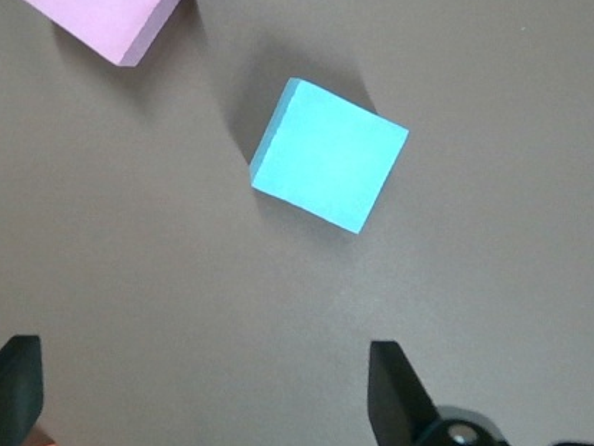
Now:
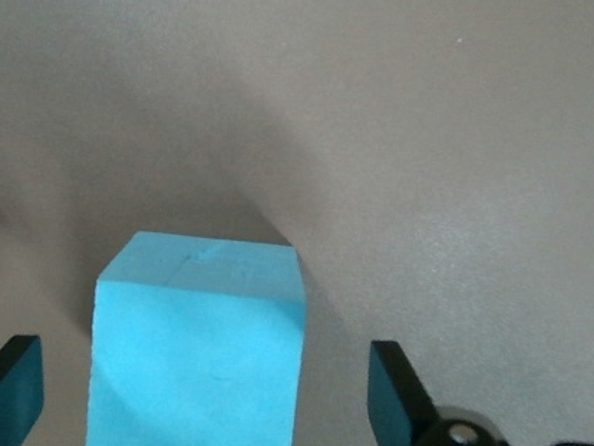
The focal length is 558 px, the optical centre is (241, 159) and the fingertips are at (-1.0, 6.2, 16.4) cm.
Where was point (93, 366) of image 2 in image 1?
[278, 130]
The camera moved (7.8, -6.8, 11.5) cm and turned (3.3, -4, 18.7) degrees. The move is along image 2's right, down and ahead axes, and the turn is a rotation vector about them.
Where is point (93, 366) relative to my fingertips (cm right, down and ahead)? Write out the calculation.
In image 1: (278, 130)
Lens distortion: small
Without the rotation = (278, 130) rotated by (-3.3, 4, -18.7) degrees = (310, 145)
Disparity in y = 145 - 366 = -221 px
Pixels from centre = 145 - 159 = -14 px
Depth = (focal length * move down - pixels from centre * move ahead) / disparity = (558 * (-6.8) - (-14) * 11.5) / (-221) = (-3794.4 - (-161)) / (-221) = -3633.4 / (-221) = 16.4 cm
Right of the camera = (x - centre x) * depth / focal length = (93 - 241) * 16.4 / 558 = -4.3 cm
Down from the camera = (y - centre y) * depth / focal length = (366 - 159) * 16.4 / 558 = 6.1 cm
Offset = (right, down, depth) - fingertips = (-4.3, 6.1, 16.4) - (-1.0, 6.2, 16.4) = (-3.3, -0.1, 0.0) cm
Between the fingers? maybe
